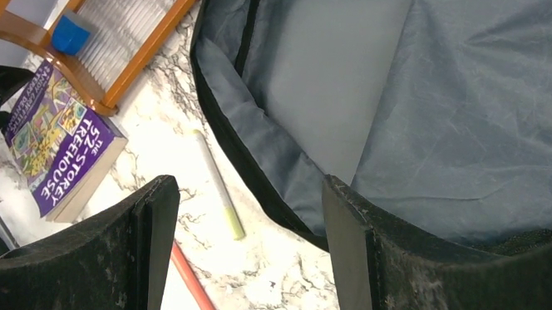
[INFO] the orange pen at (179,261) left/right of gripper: left
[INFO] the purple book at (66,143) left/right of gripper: left
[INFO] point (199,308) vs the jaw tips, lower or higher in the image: lower
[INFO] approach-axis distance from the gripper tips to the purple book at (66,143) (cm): 20.0
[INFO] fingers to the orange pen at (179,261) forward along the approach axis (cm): 5.9
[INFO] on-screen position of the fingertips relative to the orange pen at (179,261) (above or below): above
